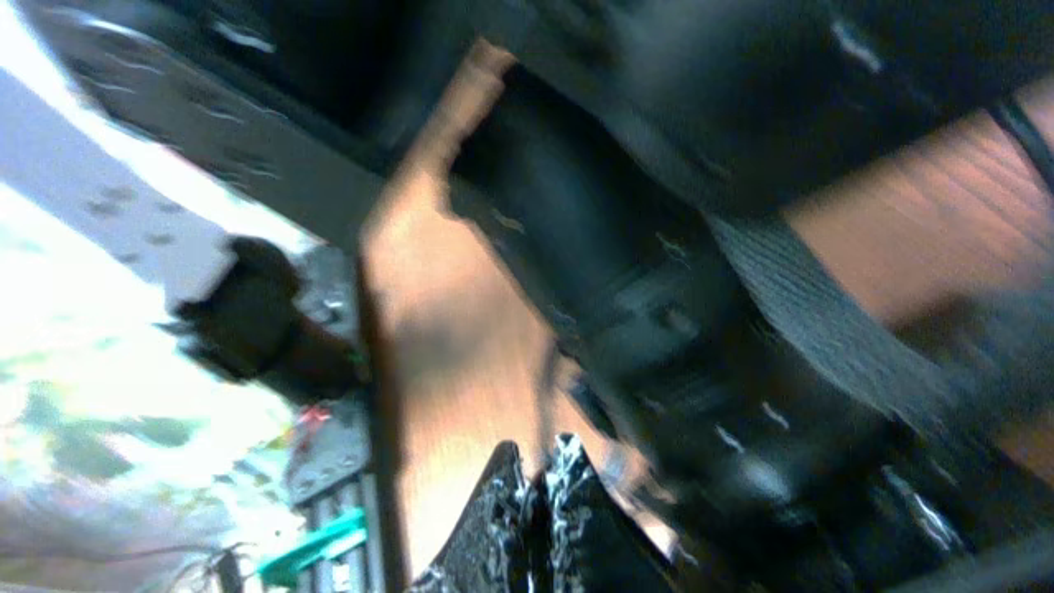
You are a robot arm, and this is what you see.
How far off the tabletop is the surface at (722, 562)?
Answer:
Around 17.0 cm
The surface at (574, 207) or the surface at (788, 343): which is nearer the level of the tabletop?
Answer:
The surface at (788, 343)
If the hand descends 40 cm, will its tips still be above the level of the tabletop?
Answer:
No
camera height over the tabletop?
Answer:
Around 29.4 cm
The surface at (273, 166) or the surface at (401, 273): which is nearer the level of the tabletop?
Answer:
The surface at (401, 273)
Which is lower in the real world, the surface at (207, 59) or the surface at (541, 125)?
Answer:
The surface at (541, 125)
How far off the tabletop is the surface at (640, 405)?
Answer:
Around 19.7 cm
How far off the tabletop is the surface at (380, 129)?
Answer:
Around 26.0 cm
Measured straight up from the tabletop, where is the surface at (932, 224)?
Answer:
Around 0.0 cm
